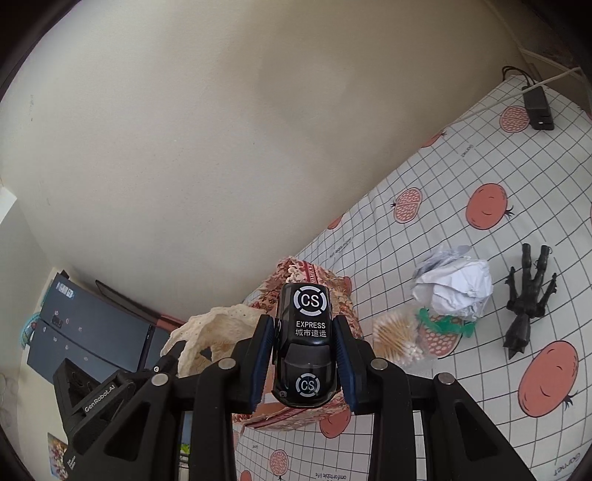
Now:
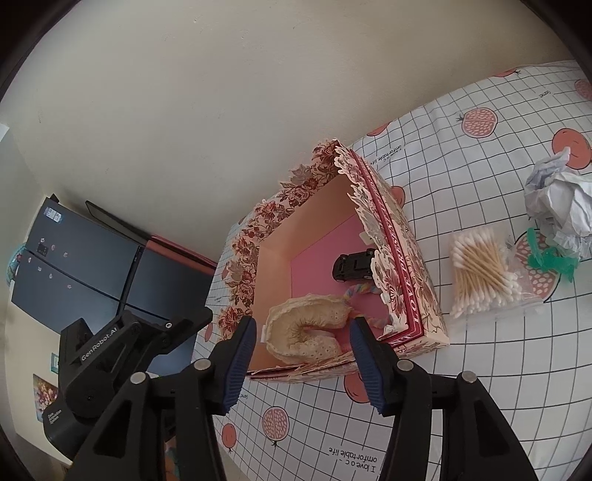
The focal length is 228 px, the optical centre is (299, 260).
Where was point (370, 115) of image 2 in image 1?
[330, 206]
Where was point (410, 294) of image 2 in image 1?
hidden
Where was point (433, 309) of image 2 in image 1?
hidden
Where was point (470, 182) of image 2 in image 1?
[396, 268]
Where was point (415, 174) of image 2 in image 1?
[358, 266]
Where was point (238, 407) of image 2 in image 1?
[251, 455]
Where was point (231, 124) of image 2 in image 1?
[220, 226]
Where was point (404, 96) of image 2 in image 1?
[354, 184]
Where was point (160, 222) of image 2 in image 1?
[168, 304]
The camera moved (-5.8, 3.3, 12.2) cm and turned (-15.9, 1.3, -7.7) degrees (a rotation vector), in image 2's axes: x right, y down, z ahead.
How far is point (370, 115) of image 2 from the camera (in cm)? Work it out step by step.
In image 1: (330, 206)
Lens distortion: too large to triangulate
Estimated depth ≈ 41.2 cm
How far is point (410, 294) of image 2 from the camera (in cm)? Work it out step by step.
In image 1: hidden, so can't triangulate
Estimated depth ≈ 14.1 cm
